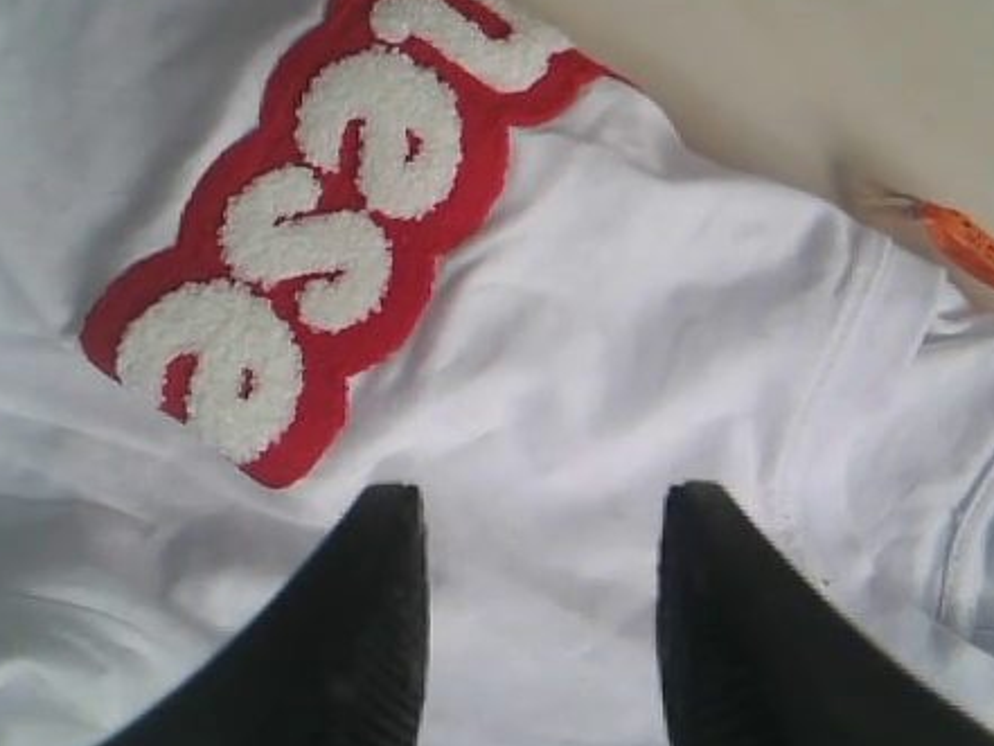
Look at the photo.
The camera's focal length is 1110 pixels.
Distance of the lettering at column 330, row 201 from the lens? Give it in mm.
277 mm
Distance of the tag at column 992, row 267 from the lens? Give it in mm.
313 mm
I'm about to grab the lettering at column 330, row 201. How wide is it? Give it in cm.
6.2 cm
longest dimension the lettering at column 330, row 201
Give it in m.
0.130 m
